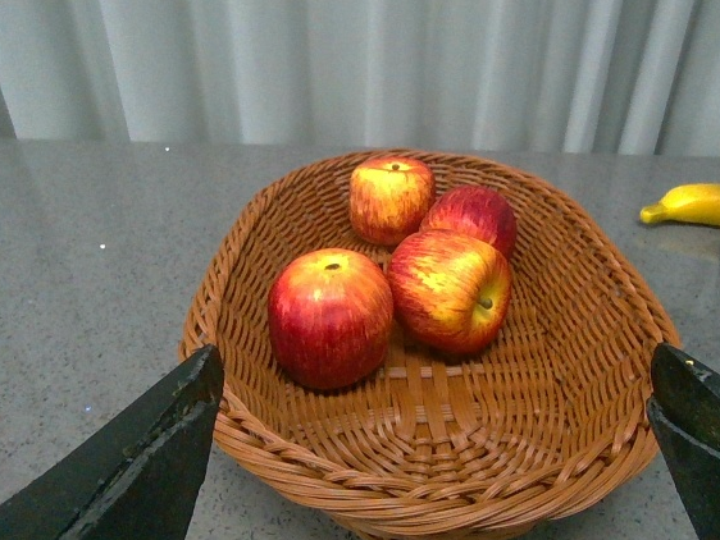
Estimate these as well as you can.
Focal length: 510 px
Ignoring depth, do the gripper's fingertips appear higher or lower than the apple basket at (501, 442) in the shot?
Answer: higher
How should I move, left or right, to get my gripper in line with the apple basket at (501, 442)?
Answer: right
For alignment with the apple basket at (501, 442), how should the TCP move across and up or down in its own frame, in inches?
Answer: right 1.9; down 5.5
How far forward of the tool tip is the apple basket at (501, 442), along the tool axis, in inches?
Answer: 3.5
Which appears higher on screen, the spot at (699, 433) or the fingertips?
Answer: the fingertips
